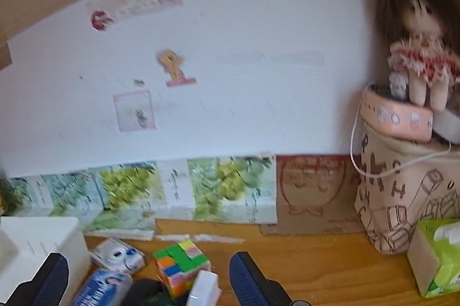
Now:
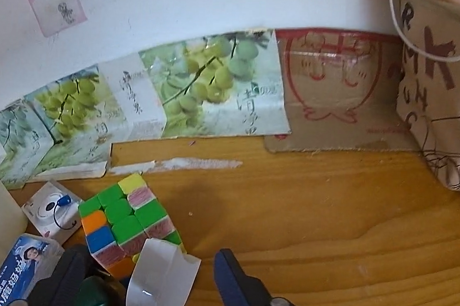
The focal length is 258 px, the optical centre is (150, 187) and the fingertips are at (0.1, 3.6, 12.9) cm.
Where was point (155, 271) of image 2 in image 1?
[205, 286]
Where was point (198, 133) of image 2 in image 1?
[218, 219]
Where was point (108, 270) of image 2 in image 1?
[171, 289]
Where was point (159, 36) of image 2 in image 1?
[202, 151]
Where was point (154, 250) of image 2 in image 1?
[206, 276]
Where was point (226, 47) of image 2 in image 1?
[244, 164]
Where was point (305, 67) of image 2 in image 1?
[292, 179]
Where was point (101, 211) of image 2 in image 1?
[170, 257]
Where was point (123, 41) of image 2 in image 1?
[177, 149]
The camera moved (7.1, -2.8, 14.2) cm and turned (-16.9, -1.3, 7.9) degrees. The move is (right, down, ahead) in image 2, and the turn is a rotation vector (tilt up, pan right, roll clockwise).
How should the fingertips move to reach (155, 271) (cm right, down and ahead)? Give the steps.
In image 1: (205, 286)
Lens distortion: too large to triangulate
Depth ≈ 13.0 cm
Right of the camera ≈ 0.3 cm
Down from the camera ≈ 4.4 cm
From the fingertips = (right, down, depth) - fingertips = (0.3, 4.4, 13.0) - (0.1, 3.6, 12.9) = (0.2, 0.8, 0.1) cm
Between the fingers? yes
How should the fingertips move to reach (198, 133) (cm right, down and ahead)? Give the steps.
In image 1: (218, 219)
Lens distortion: small
With the camera's turn undone = (218, 219) rotated by (16.9, 1.3, -7.9) degrees = (224, 132)
Disparity in x = 224 - 198 = 26 px
Pixels from centre = 224 - 150 = 74 px
Depth = (focal length × move right - pixels from centre × move ahead) / disparity = (258 × 7.1 - 74 × 14.2) / 26 = (1831.8 - 1050.8) / 26 = 781 / 26 = 30.0 cm
Right of the camera ≈ 5.7 cm
Down from the camera ≈ -6.5 cm
From the fingertips = (right, down, depth) - fingertips = (5.7, -6.5, 30.0) - (0.1, 3.6, 12.9) = (5.6, -10.1, 17.1) cm
Between the fingers? no
